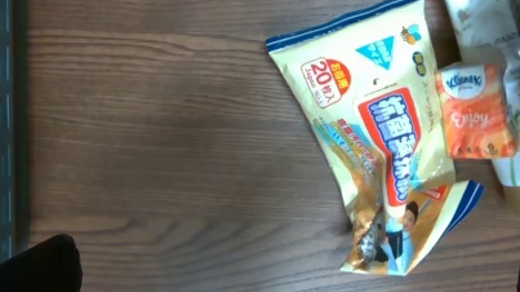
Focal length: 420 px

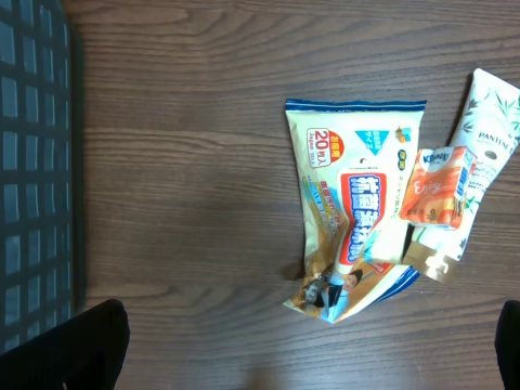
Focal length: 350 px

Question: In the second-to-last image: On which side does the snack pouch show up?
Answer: Right

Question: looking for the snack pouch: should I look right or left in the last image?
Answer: Right

